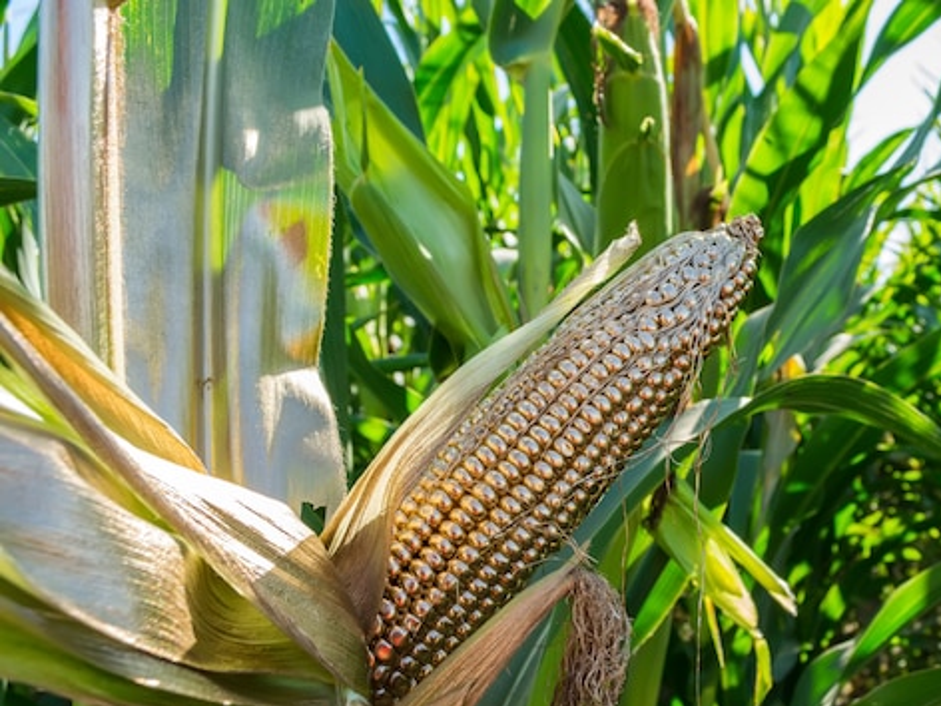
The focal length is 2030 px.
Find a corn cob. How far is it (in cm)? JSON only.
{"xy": [549, 449], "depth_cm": 61.3}
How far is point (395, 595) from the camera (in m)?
0.610
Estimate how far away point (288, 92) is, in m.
0.658
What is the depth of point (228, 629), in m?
0.565
